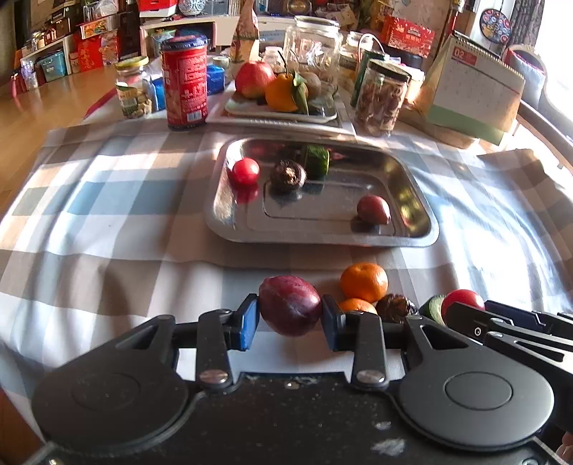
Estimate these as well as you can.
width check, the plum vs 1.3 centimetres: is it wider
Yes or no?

yes

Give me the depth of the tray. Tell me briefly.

Somewhere near 27.8 centimetres.

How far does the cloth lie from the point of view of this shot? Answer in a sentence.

The camera is 23.1 centimetres from the cloth.

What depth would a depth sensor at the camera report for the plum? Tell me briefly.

Somewhere near 12.9 centimetres.

